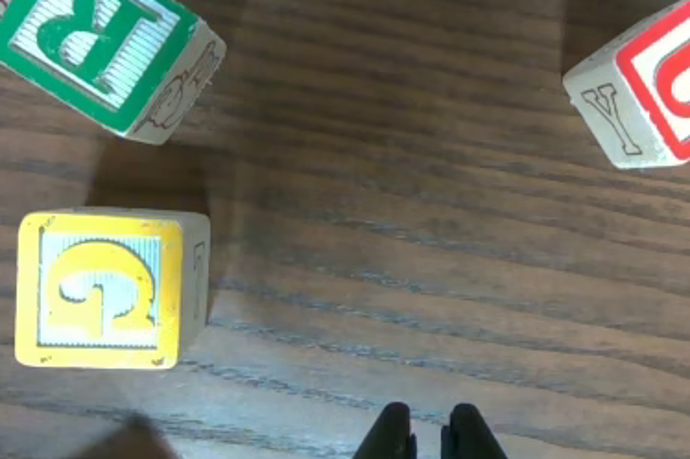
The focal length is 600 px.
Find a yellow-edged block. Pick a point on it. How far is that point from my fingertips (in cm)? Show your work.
Where the fingertips would meet: pixel (419, 439), depth: about 9.5 cm
Yellow-edged block: pixel (111, 308), depth: about 11.7 cm
Ahead = object depth - fingertip depth = 11.7 - 9.5 = 2.2 cm
Right of the fingertips: about -6.0 cm
Down from the fingertips: about -1.8 cm
Straight-line distance = sqrt(ahead^2 + right^2 + down^2) = sqrt(2.2^2 + (-6.0)^2 + (-1.8)^2) = 6.6 cm
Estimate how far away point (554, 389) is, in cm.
16.6
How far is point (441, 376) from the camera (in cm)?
16.0
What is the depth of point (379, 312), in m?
0.156
